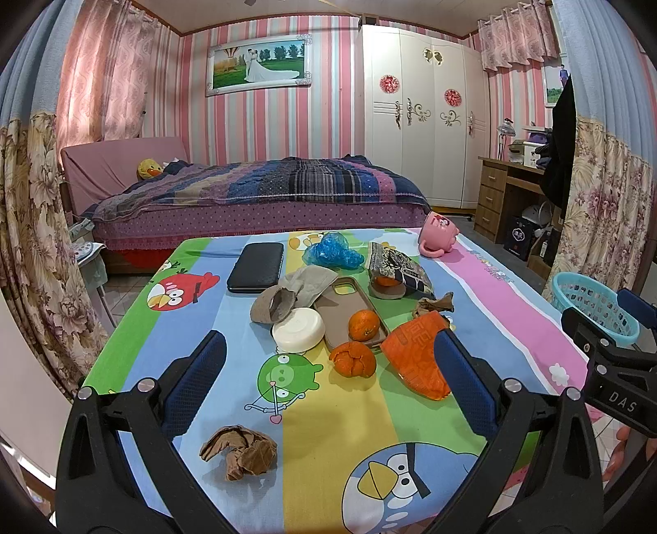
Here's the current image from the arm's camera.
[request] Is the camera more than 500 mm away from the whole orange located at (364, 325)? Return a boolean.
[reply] False
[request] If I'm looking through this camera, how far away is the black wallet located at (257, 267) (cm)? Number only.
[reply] 41.9
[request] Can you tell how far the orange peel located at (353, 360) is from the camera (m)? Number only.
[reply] 0.235
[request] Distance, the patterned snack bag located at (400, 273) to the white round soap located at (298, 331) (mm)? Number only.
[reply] 159
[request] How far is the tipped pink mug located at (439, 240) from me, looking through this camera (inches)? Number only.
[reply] 19.0
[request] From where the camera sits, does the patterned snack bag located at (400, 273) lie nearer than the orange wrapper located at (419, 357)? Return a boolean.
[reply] False
